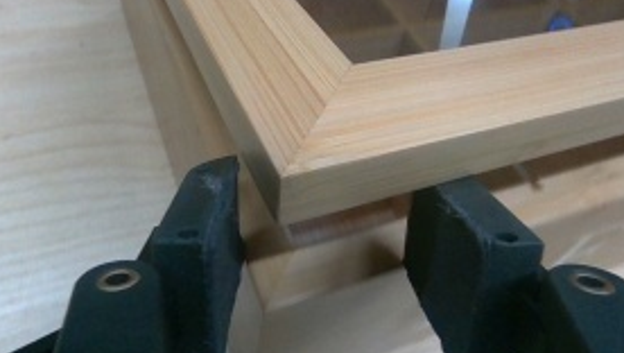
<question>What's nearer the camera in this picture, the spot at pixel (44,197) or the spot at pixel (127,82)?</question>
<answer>Looks like the spot at pixel (44,197).</answer>
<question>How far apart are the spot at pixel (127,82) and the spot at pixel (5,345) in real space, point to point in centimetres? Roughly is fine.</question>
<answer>Best guess: 13cm.</answer>
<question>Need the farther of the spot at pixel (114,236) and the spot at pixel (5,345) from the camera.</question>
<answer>The spot at pixel (114,236) sits farther back.</answer>
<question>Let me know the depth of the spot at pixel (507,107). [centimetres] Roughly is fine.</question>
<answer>Looks like 9cm.</answer>
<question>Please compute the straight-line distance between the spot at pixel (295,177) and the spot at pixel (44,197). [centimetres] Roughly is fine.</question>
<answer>Roughly 16cm.</answer>
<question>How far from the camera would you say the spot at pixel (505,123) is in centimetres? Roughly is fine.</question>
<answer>The spot at pixel (505,123) sits about 9cm away.</answer>
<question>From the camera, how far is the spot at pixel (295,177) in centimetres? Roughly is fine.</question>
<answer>About 8cm.</answer>
